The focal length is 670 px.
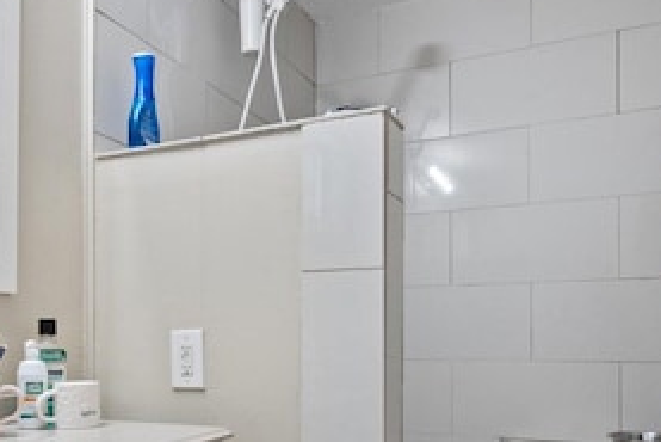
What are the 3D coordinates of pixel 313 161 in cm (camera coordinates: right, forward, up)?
(-4, 134, 11)

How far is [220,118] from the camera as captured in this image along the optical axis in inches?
83.8

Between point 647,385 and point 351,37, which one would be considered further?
point 351,37

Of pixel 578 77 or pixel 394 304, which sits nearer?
pixel 394 304

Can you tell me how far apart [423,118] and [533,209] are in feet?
1.87

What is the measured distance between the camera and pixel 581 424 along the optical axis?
2396 mm

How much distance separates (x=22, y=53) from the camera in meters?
1.41

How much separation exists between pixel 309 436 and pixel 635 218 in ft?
5.41

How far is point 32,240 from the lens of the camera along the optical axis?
4.47ft

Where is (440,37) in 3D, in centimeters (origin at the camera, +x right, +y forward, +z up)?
(42, 281, 70)

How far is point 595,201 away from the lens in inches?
98.4

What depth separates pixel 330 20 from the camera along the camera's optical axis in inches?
117

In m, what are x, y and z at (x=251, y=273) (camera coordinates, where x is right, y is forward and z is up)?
(-0.16, 1.37, -0.11)

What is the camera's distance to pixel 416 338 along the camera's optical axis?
2.67 metres

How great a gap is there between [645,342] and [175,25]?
6.04ft

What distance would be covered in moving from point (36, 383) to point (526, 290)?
1.87 meters

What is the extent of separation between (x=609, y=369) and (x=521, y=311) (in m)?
0.36

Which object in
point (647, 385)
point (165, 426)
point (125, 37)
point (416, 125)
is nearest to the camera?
point (165, 426)

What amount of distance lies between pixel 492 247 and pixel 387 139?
1418 mm

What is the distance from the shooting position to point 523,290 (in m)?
2.55

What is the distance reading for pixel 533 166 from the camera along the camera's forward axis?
2.61 meters

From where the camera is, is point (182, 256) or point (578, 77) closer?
point (182, 256)

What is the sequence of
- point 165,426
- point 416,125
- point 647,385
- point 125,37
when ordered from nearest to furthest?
1. point 165,426
2. point 125,37
3. point 647,385
4. point 416,125
